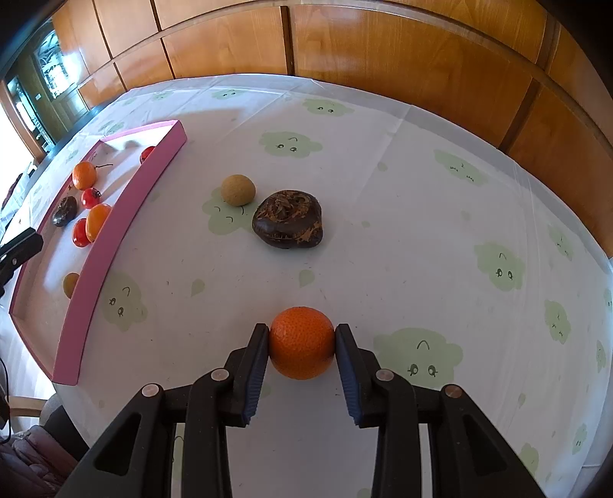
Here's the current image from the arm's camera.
Q: What's the minimum gripper opening that fits around the dark brown round fruit near x=288, y=218? Round it. Tell me briefly.
A: Close to 2 inches.
Q: Which of these two is further from the camera: the pink-rimmed tray, the orange near x=301, y=341? Tell me briefly.
A: Looks like the pink-rimmed tray.
Q: Tell me the distance from the camera to the dark brown round fruit near x=288, y=218. Round it. Tell me briefly.
A: Somewhere near 6 inches.
